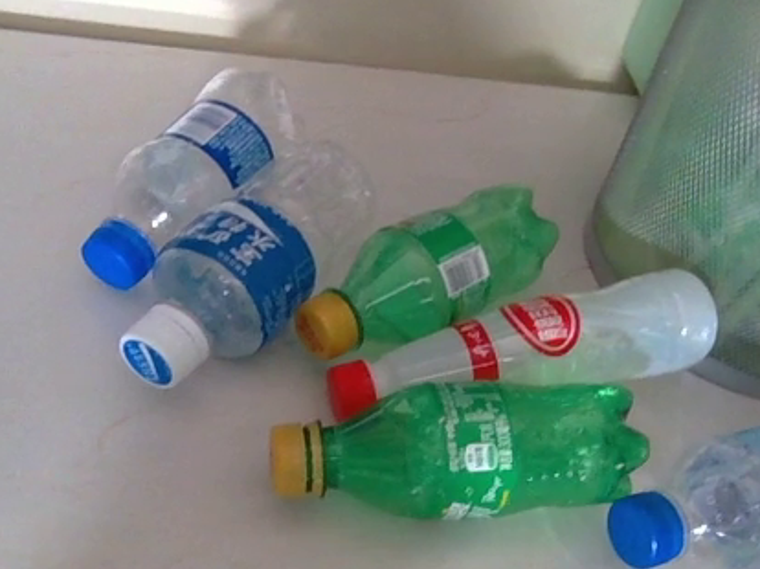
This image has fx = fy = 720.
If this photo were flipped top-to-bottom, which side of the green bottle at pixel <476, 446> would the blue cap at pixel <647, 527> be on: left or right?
right
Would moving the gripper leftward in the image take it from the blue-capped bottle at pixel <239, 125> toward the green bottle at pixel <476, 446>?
no
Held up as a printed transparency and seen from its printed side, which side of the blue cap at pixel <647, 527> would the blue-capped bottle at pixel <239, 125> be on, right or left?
left
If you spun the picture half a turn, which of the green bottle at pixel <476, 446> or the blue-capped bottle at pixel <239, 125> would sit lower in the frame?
the blue-capped bottle
